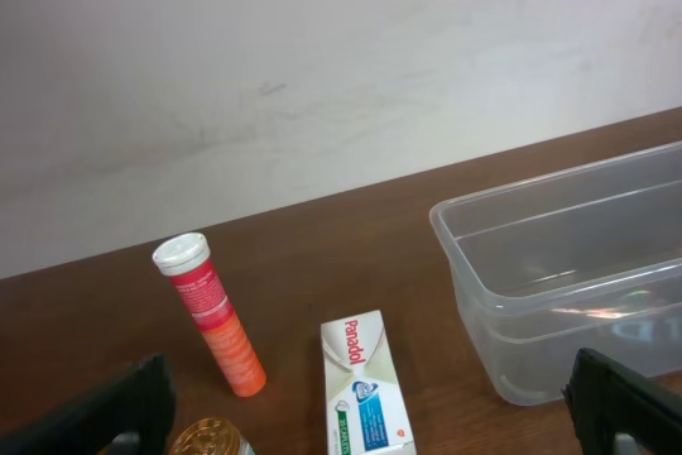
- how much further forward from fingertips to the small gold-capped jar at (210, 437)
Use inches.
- Approximately 3.3 in.
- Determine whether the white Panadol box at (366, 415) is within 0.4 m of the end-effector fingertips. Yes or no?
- Yes.
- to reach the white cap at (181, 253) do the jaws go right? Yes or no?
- No.
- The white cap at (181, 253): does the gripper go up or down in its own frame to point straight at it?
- Down.
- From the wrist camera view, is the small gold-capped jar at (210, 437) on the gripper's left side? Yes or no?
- Yes.
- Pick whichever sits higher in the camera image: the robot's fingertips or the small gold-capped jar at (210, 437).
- The robot's fingertips.
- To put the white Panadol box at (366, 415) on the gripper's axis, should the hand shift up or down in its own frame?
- Down.
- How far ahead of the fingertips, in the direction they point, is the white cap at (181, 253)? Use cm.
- Approximately 15.0 cm.
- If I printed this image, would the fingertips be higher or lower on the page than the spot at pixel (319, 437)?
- Higher.
